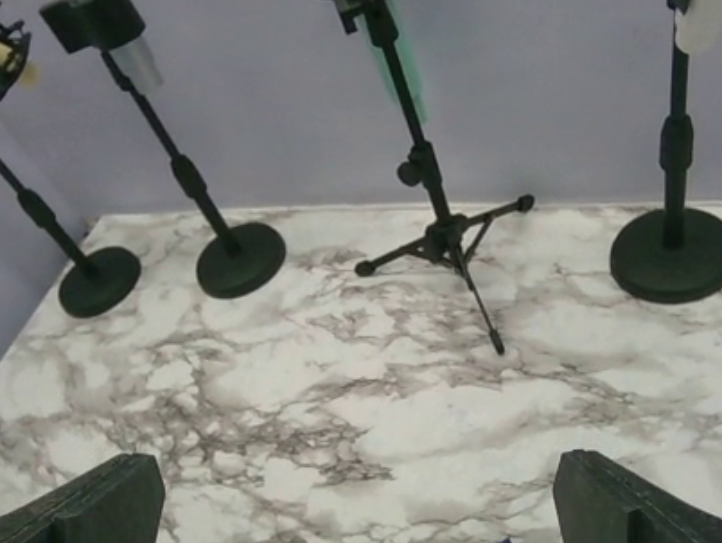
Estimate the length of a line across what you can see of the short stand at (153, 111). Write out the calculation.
True size ≈ 32.0 cm
Edges: (88, 1), (257, 288)
Size in the image = √((257 - 88)² + (288 - 1)²) = 333 px
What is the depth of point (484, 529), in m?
0.549
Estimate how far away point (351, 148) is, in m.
0.771
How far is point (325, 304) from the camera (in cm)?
74.6
